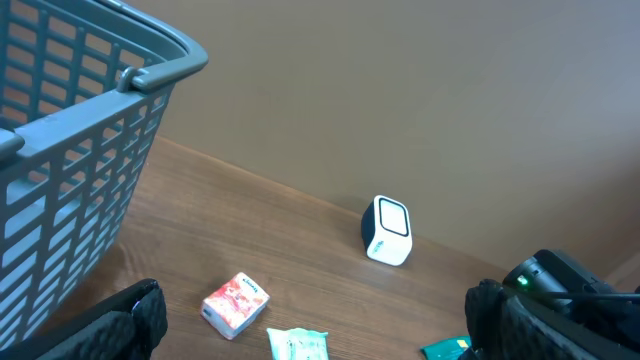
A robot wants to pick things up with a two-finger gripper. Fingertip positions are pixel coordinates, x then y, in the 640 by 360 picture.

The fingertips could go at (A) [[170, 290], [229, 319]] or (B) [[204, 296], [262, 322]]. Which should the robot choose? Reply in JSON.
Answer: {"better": "B", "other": "finger_hits_object"}

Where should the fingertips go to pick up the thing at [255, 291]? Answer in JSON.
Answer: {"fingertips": [[212, 290], [253, 332]]}

